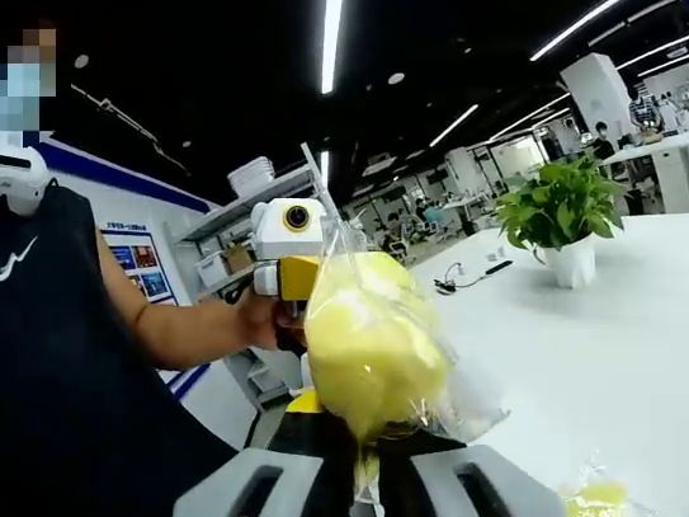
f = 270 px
The spot at pixel (178, 188) is less than 100 cm from camera, true? Yes or no?
Answer: no
The spot at pixel (553, 358) is less than 28 cm from camera, true? Yes or no?
Answer: no
The spot at pixel (305, 181) is less than 400 cm from camera, true? Yes or no?
Answer: yes
The spot at pixel (222, 239) is less than 200 cm from camera, true? Yes or no?
Answer: no
